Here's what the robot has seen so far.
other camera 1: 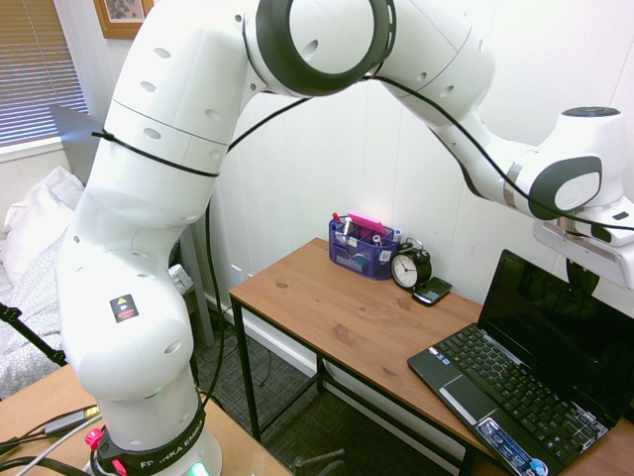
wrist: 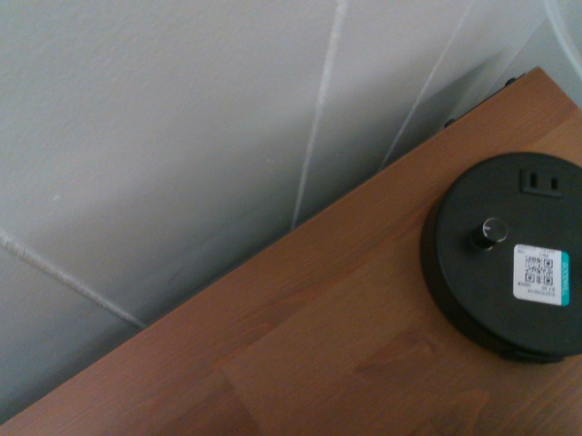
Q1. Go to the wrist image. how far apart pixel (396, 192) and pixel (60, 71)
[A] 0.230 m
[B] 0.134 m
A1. A

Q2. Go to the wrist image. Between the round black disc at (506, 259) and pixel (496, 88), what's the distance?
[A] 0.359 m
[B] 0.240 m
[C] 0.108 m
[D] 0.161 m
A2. B

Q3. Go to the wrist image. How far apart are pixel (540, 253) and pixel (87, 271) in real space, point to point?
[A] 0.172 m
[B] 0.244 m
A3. B

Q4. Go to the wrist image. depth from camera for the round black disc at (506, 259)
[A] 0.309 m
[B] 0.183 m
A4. A

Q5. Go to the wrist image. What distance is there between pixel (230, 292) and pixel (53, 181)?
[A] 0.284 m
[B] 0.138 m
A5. B

